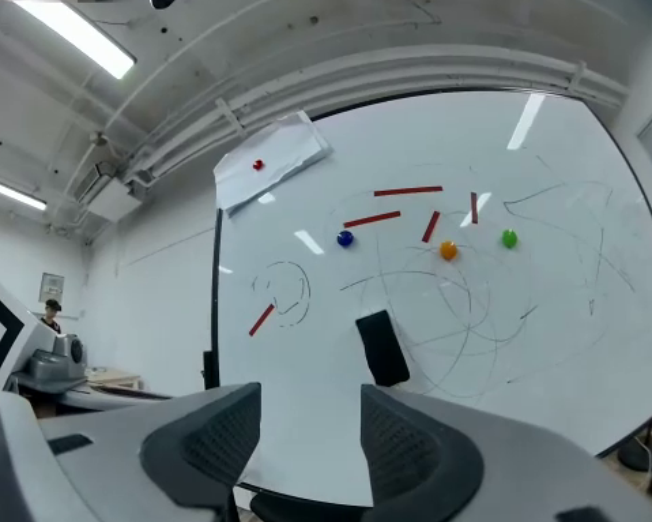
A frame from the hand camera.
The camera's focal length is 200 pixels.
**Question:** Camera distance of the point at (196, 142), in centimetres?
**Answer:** I'd estimate 159.7cm.

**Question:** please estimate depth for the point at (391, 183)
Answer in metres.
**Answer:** The camera is 0.391m from the point at (391, 183).

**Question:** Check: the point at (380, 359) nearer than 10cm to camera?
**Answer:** No

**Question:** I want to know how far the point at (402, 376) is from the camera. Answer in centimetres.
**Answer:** Its depth is about 25.7cm.

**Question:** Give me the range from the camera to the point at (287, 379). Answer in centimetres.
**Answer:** Looks like 33.1cm.

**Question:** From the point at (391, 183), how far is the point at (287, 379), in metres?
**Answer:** About 0.420m, straight-line.

